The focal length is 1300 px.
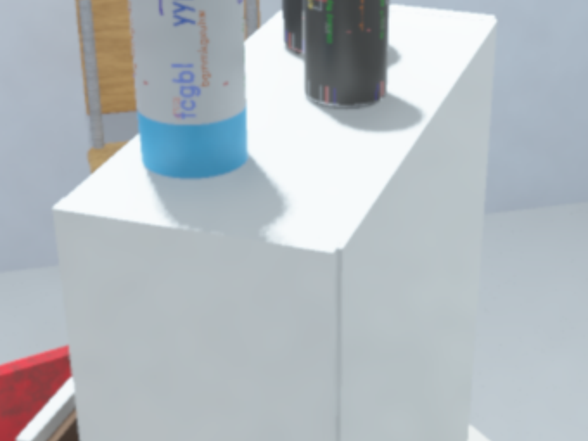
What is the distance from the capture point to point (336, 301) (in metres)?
0.826

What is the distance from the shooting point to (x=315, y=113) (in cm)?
100.3

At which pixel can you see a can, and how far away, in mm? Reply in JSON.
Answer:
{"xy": [346, 18], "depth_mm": 973}

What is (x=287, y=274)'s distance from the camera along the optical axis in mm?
821

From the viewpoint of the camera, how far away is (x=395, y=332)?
0.986 m

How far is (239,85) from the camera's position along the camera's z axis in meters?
0.892

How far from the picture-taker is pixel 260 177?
90.1cm
